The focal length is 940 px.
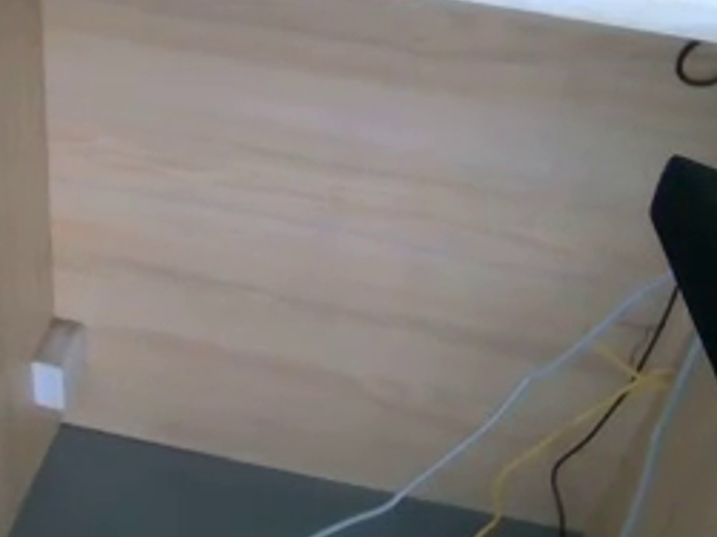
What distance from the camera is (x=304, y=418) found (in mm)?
1233

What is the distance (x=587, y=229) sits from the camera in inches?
39.63

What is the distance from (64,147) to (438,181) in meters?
0.403

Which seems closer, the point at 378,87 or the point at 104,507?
the point at 378,87

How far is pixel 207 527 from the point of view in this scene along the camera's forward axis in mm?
1211

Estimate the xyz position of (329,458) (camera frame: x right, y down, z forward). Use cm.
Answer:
(-4.4, 25.6, 127.6)

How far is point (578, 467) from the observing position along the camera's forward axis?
1.211m

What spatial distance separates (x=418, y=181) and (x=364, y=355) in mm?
260

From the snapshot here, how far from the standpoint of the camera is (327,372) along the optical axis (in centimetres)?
117.4

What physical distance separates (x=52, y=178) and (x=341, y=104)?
341 millimetres

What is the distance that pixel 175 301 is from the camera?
1.123m

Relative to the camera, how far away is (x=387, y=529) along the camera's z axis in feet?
4.075

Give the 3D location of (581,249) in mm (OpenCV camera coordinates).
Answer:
(227, -19, 1023)

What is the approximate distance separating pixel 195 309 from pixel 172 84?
1.022 feet

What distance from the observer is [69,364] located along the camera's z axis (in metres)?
1.151

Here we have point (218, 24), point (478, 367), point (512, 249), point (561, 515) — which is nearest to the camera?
point (218, 24)

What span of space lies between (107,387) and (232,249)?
32.0 cm

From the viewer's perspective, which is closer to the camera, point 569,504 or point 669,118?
point 669,118

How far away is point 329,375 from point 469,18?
0.493 meters

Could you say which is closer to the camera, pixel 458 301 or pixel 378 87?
pixel 378 87

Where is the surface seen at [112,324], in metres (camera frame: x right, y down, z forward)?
(-0.313, 0.073, 1.159)

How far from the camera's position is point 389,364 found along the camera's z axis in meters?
1.155

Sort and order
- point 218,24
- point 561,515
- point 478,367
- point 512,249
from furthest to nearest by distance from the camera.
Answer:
point 561,515 > point 478,367 > point 512,249 > point 218,24
